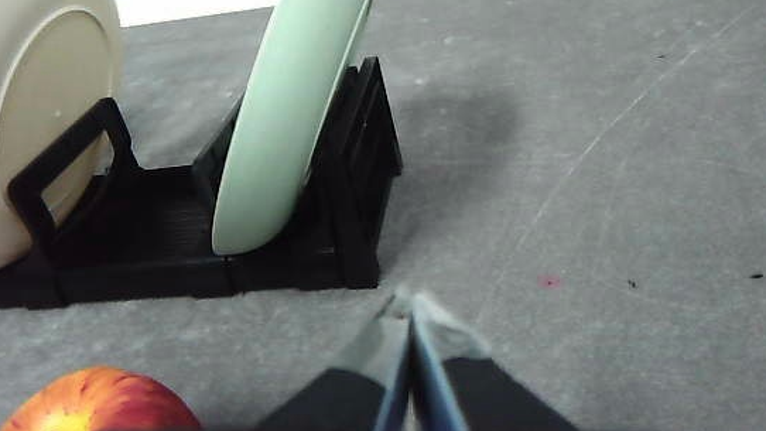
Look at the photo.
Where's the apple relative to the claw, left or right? left
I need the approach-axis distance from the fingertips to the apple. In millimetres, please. 52 millimeters
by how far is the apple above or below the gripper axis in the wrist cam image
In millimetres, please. down: 66 millimeters
